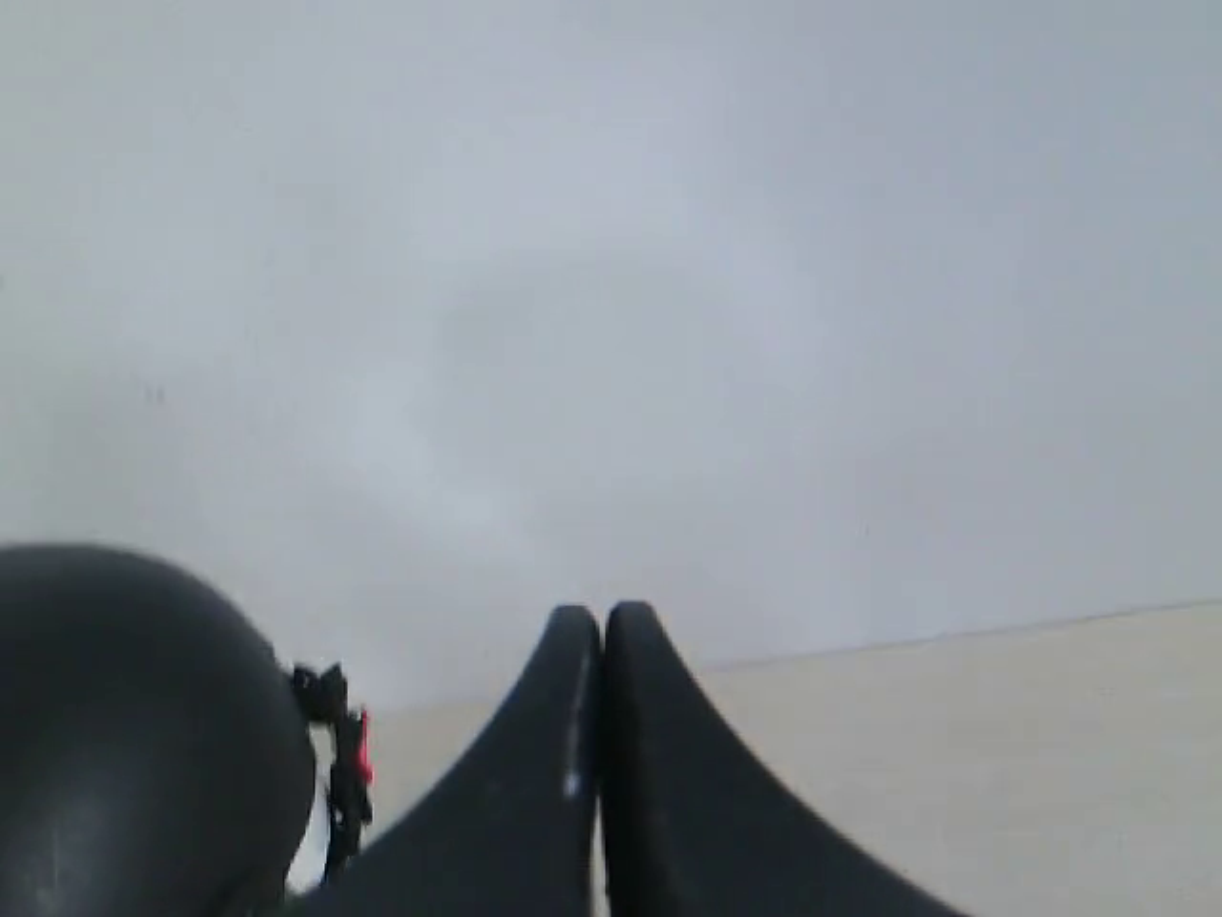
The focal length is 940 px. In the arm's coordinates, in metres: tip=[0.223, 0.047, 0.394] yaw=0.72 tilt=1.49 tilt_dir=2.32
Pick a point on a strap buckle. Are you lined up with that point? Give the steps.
Strap buckle: at (342, 757)
Where the gripper would land if lowered vertically: below the image
Offset right in the image: about -0.168 m
Offset up in the image: about 0.202 m
Image right, in the arm's axes = (cos(yaw), sin(yaw)) = (cos(0.72), sin(0.72)) = (0.752, 0.659)
Image up, in the arm's axes = (-sin(yaw), cos(yaw)) = (-0.659, 0.752)
Move = offset right * image right + offset up * image up = -0.168 * (0.752, 0.659) + 0.202 * (-0.659, 0.752) = (-0.259, 0.041) m
New position = tip + move = (0.223, 0.047) + (-0.259, 0.041) = (-0.036, 0.088) m
Distance to move = sqrt((-0.259)^2 + 0.041^2) = 0.262 m
Lined up (within 0.02 m)? 0.262 >= 0.02, so no
